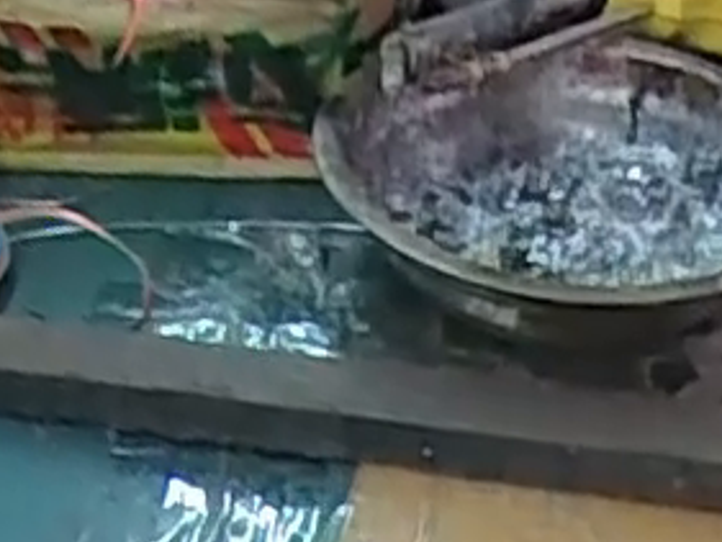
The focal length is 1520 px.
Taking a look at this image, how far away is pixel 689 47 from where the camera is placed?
0.45m

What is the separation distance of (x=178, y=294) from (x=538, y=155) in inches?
4.37

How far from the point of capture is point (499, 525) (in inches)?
13.47

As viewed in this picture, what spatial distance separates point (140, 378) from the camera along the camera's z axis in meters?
0.36

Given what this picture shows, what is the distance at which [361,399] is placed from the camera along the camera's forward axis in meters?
0.35

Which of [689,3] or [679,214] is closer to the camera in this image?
[679,214]

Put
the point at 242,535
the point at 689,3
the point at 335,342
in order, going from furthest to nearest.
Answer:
the point at 689,3 > the point at 335,342 > the point at 242,535

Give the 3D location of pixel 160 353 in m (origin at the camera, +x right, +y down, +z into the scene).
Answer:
(-0.048, 0.020, 0.359)

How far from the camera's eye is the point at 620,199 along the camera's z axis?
390 mm

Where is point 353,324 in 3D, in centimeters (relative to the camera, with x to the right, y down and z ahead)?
(-0.2, 1.4, 39.5)

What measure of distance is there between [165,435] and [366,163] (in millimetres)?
94

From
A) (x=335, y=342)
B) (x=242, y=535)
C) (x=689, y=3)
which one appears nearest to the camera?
(x=242, y=535)

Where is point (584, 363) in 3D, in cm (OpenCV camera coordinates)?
(5.4, 2.2, 37.2)

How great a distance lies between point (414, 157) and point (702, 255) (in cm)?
8.3

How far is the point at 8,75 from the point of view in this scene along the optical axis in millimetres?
420

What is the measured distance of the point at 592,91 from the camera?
1.444ft

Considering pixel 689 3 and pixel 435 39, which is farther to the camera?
pixel 689 3

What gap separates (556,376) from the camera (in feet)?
1.22

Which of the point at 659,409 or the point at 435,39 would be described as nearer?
the point at 659,409

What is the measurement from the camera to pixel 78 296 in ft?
1.31

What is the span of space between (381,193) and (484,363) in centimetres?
5.6

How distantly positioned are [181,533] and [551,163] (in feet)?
0.52

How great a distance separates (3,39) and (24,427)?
0.370 feet
